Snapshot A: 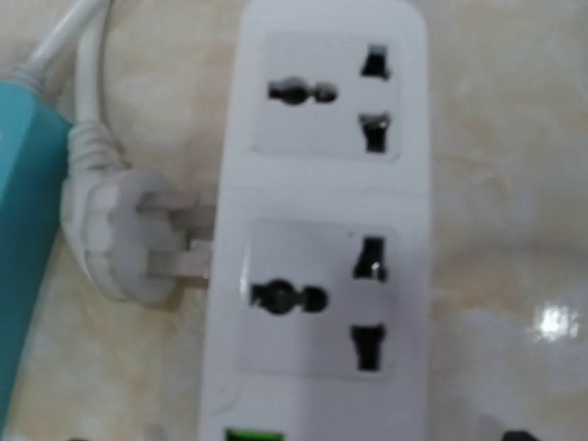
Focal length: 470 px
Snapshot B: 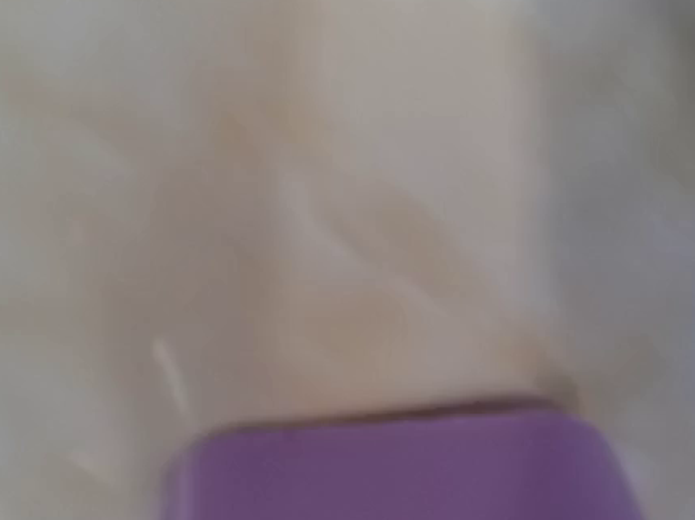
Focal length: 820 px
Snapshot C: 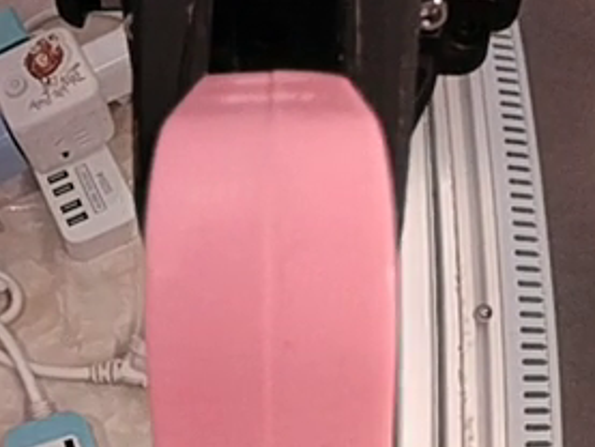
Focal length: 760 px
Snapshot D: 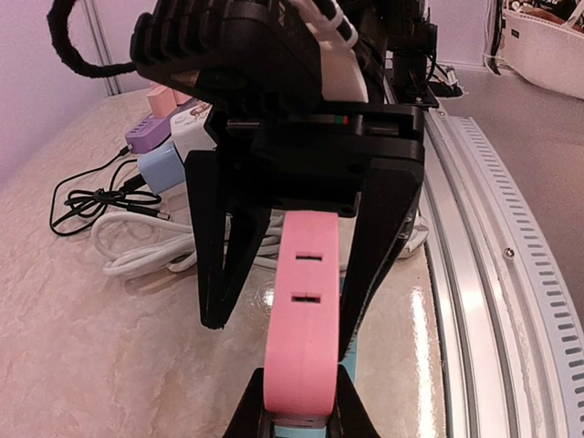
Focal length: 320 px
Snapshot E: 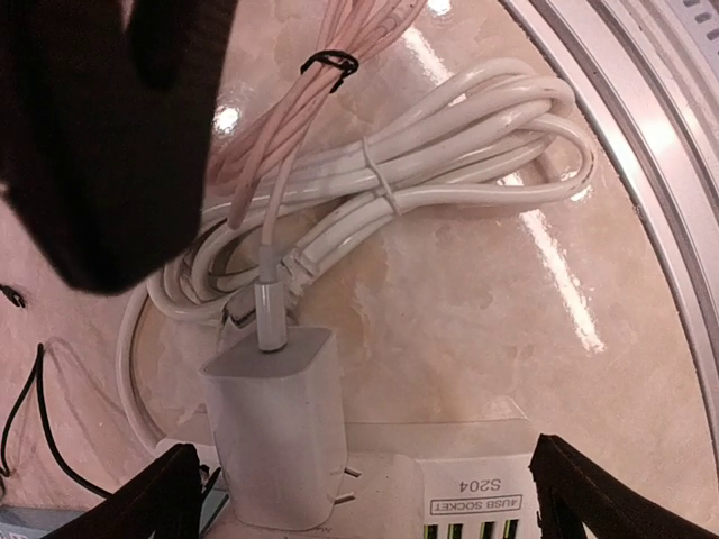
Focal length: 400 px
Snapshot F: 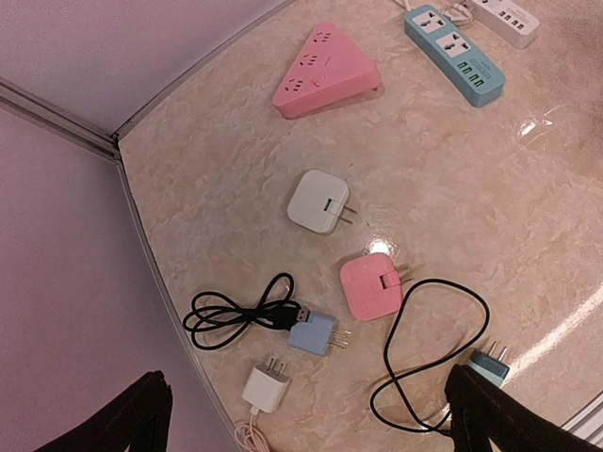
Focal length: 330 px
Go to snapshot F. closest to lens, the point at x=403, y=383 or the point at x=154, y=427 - The point at x=154, y=427.
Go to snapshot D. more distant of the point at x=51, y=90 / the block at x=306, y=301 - The point at x=51, y=90.
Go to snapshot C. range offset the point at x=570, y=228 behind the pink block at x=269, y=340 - 46.8 cm.
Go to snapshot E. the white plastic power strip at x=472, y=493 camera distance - 12.1 cm.
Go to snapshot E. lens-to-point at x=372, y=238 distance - 15.4 cm.
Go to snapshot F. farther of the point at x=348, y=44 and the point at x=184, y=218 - The point at x=184, y=218.
